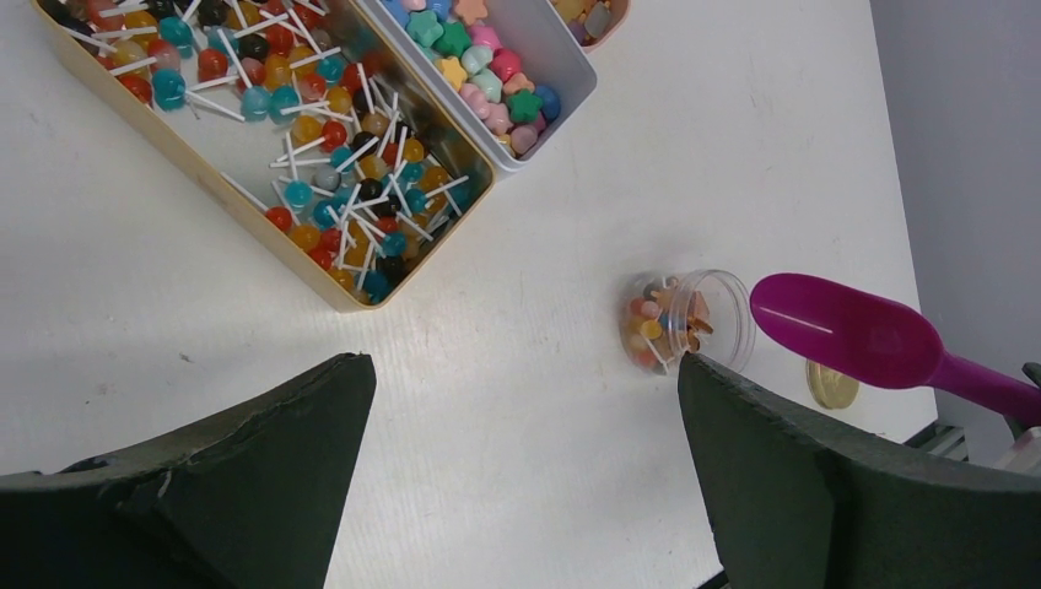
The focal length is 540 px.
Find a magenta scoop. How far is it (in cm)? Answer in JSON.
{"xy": [847, 328], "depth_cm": 36.7}
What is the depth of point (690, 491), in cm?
44.6
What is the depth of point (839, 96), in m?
0.612
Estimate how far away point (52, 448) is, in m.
0.236
